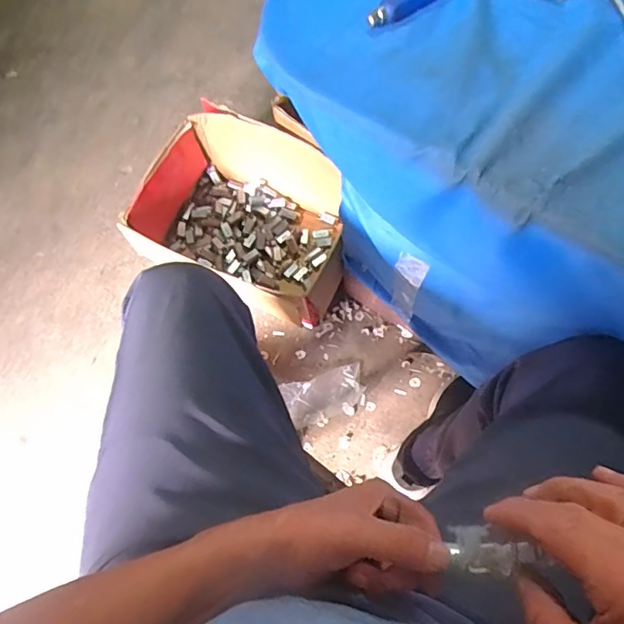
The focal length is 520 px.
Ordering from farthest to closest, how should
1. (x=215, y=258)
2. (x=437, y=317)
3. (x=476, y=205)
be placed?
(x=215, y=258)
(x=437, y=317)
(x=476, y=205)

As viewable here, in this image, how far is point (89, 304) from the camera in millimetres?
1073

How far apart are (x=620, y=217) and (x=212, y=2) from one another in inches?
50.15

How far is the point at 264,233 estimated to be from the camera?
3.541ft

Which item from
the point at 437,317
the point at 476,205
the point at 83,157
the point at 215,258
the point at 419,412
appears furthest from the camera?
the point at 83,157

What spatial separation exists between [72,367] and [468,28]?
0.919 m

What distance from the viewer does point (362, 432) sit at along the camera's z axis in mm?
956

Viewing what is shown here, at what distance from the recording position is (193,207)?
1.092 meters

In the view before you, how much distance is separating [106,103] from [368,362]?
35.17 inches

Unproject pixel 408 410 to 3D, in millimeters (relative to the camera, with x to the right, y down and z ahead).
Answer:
(178, 183, 959)

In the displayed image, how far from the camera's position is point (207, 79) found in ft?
3.999

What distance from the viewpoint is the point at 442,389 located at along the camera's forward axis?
3.130 feet

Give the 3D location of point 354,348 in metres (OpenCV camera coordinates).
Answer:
(0.083, 0.072, 1.012)

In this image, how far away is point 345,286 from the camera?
103.6cm

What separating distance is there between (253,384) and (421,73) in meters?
0.311

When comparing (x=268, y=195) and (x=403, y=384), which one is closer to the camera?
(x=403, y=384)

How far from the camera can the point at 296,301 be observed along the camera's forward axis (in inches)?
34.44

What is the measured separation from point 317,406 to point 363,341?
0.158 metres

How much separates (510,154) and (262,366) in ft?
0.978

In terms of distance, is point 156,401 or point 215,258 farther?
point 215,258

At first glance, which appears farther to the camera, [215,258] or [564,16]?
[215,258]

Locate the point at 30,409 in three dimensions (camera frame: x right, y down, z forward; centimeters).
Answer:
(-54.2, 18.8, 99.4)

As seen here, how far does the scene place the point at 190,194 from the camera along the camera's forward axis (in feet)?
3.601
